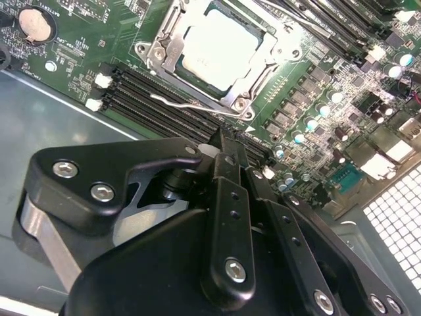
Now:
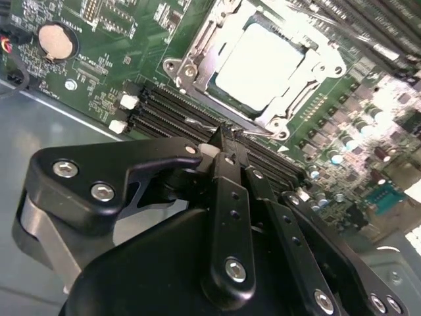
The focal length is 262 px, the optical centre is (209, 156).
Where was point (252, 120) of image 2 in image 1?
[219, 100]
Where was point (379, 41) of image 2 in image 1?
[330, 27]
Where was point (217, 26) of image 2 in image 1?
[181, 11]
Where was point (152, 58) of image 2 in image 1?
[124, 42]
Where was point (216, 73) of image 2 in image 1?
[183, 55]
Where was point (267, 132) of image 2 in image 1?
[233, 112]
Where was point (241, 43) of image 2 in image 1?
[204, 27]
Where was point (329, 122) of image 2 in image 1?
[290, 103]
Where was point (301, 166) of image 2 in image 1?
[268, 146]
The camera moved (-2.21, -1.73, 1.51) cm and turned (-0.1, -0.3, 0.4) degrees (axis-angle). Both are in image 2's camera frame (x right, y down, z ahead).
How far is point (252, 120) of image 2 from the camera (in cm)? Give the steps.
Same point in image 1: (219, 100)
Lens distortion: small
With the camera's turn undone = (219, 100) rotated by (0.1, 0.3, -0.4) degrees = (220, 99)
Shift in x = 220 - 252 = -32 px
Pixels from centre = 220 - 209 = 11 px
Depth = (focal length * move right - pixels from centre * move ahead) / shift = (262 * (-2.21) - 11 * 1.51) / (-32) = (-579.02 - 16.61) / (-32) = -595.63 / (-32) = 18.6 cm
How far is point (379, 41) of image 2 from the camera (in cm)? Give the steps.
Same point in image 1: (330, 27)
Lens distortion: small
With the camera's turn undone = (330, 27) rotated by (0.1, 0.3, -0.4) degrees = (331, 25)
Shift in x = 331 - 379 = -48 px
Pixels from centre = 331 - 209 = 122 px
Depth = (focal length * move right - pixels from centre * move ahead) / shift = (262 * (-2.21) - 122 * 1.51) / (-48) = (-579.02 - 184.22) / (-48) = -763.24 / (-48) = 15.9 cm
